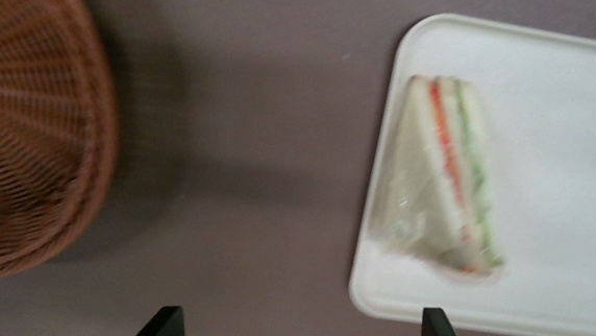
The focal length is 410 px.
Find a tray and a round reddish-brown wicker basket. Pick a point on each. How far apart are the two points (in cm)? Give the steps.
Tray: pixel (575, 106), depth ≈ 32.1 cm
Round reddish-brown wicker basket: pixel (58, 130), depth ≈ 31.5 cm
Gap in the image plane ≈ 41.0 cm
Depth gap = 32.1 - 31.5 = 0.6 cm
Total distance = √(gap in the image plane² + depth gap²) = √(41.0² + 0.6²) = 41.0 cm
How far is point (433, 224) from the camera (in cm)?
27.9
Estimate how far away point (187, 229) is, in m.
0.361
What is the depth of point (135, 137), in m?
0.331
